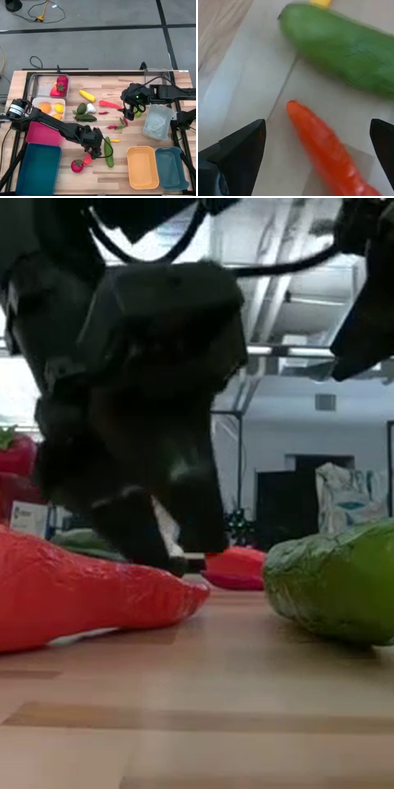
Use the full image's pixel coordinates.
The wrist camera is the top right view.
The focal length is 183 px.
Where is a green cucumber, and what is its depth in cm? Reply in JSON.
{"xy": [383, 72], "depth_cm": 11.1}
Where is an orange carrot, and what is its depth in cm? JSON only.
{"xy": [325, 148], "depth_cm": 11.3}
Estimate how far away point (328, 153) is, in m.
0.113
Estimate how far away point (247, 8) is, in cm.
12.8
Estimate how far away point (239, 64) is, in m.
0.124
